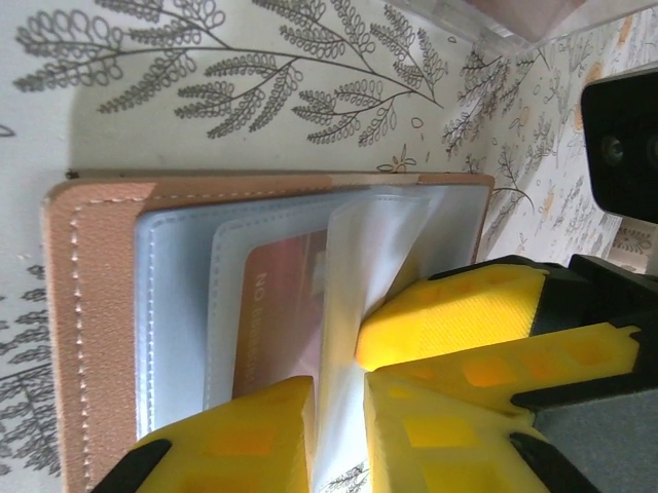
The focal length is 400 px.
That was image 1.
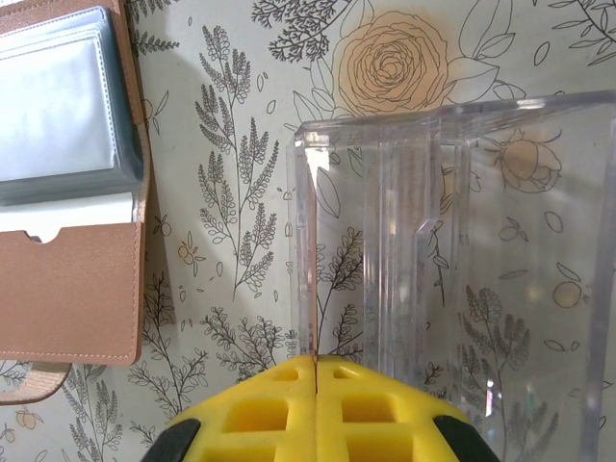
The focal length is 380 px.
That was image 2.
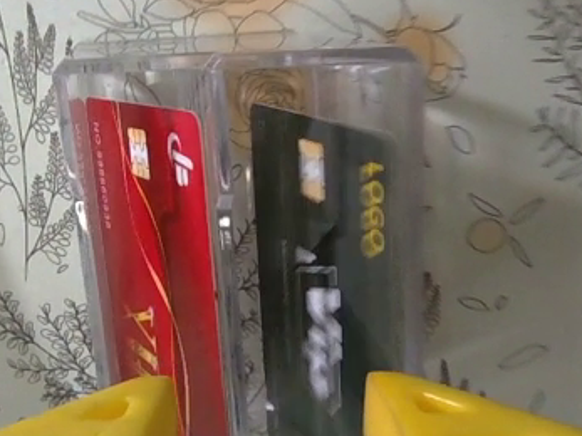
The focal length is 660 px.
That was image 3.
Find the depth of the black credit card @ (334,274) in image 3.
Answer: 12.4cm
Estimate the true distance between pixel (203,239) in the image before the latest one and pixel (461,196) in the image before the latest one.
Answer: 10.5cm
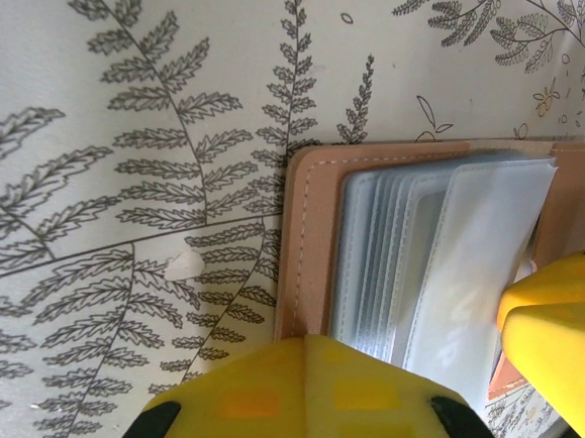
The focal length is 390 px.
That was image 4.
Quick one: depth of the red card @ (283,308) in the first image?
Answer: 9.9cm
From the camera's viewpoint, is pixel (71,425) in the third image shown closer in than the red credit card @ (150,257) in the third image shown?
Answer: yes
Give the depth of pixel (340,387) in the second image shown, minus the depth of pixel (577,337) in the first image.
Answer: -2.4cm
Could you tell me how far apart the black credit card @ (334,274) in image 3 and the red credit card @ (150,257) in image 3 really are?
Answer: 4.7cm
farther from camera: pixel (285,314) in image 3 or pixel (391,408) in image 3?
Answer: pixel (285,314) in image 3
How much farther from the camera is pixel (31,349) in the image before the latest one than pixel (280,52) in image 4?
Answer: 12.2cm
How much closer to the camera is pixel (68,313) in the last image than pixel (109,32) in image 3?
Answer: 9.8cm
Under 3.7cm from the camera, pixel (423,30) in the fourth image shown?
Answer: no
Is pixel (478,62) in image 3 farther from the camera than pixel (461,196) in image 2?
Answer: yes
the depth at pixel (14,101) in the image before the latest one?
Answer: 17.0cm
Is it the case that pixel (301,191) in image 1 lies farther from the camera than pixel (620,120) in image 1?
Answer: no
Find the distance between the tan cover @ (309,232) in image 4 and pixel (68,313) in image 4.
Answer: 4.6cm
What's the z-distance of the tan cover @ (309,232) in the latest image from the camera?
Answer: 8.2cm
